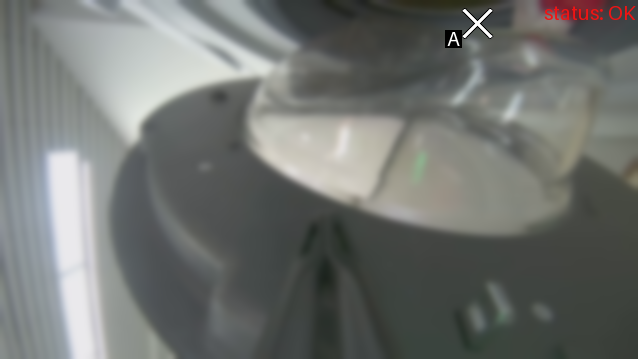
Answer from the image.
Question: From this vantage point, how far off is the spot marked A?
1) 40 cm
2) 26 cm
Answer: 2

